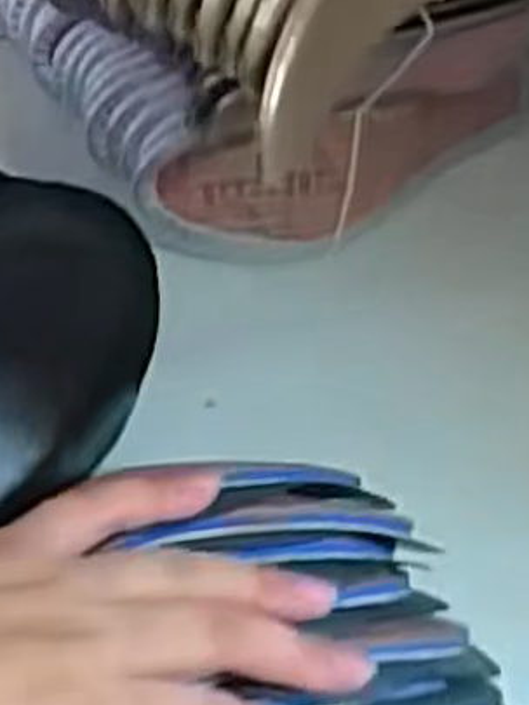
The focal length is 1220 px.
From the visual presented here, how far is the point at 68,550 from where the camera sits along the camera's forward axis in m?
0.355

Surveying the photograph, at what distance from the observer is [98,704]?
0.320m

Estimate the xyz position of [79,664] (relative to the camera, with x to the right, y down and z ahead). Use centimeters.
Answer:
(-4.9, 8.1, 32.6)

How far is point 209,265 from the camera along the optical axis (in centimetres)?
52.5

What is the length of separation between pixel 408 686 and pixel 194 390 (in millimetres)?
162

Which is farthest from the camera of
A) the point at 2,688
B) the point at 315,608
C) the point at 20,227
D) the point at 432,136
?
the point at 432,136

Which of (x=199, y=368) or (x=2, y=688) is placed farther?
(x=199, y=368)

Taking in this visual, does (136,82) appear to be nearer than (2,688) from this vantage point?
No

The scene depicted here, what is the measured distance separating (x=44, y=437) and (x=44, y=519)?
7.2 centimetres

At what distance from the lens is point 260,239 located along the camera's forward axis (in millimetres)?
529

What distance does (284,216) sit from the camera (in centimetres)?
52.5

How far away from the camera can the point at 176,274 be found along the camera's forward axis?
519 millimetres

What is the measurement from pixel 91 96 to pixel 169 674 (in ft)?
0.948

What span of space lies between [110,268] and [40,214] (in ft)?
0.101

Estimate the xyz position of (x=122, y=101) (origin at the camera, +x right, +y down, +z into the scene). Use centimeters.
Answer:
(-6.1, -10.7, 51.6)

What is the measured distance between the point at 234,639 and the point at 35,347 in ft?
0.436

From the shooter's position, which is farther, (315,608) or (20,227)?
(20,227)

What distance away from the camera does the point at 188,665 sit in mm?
335

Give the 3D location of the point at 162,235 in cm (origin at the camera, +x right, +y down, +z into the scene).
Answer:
(-4.3, -5.0, 51.7)

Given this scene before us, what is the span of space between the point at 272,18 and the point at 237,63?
0.067 ft

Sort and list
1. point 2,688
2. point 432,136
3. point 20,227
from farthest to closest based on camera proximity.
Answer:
point 432,136 → point 20,227 → point 2,688

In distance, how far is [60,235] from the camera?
1.378ft

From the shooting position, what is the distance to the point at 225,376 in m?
0.504
